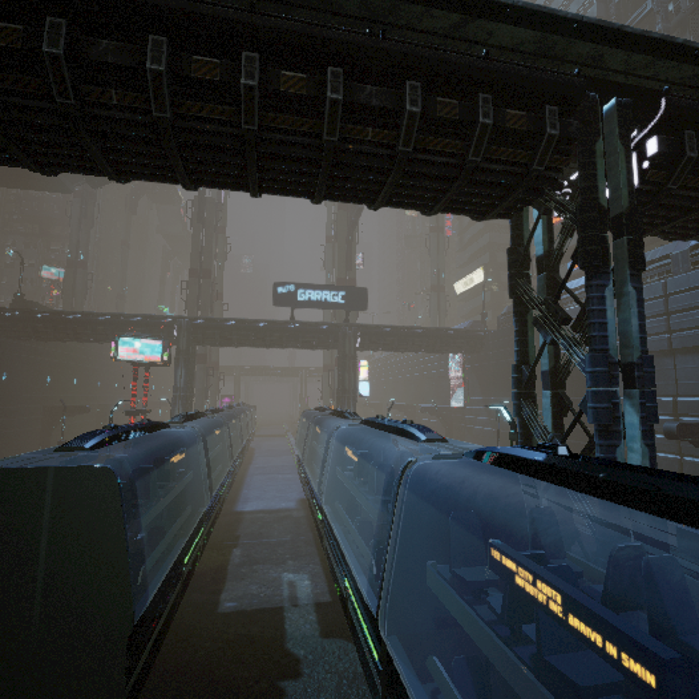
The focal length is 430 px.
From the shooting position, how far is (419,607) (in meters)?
6.77

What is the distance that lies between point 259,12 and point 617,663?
29.0 feet

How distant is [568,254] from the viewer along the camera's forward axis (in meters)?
42.7

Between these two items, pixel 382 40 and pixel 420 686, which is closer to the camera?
pixel 420 686

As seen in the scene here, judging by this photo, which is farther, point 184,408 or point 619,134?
point 184,408

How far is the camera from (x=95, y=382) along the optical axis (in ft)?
167

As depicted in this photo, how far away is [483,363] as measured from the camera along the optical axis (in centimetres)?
3983

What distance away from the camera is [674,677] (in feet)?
7.17

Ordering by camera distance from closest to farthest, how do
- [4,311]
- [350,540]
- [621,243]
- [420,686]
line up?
[420,686]
[621,243]
[350,540]
[4,311]

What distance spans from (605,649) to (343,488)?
12.8 meters

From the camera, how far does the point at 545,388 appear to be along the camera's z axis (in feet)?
34.4

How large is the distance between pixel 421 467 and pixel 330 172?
223 inches

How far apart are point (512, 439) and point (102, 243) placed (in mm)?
84823

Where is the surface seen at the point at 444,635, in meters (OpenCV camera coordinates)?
(1.56, 4.63, 6.93)

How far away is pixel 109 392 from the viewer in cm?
5562

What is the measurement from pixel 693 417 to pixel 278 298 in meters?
27.3

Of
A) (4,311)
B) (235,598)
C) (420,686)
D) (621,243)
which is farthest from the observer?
(4,311)

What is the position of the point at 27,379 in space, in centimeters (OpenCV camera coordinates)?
(-2690, 245, 3723)

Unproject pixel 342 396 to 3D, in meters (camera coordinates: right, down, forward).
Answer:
(-0.52, 4.04, 36.93)

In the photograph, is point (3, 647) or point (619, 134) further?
point (619, 134)

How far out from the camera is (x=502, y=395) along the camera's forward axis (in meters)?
36.4

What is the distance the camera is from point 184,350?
1381 inches

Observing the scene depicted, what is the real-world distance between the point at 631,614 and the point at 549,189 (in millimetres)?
8506
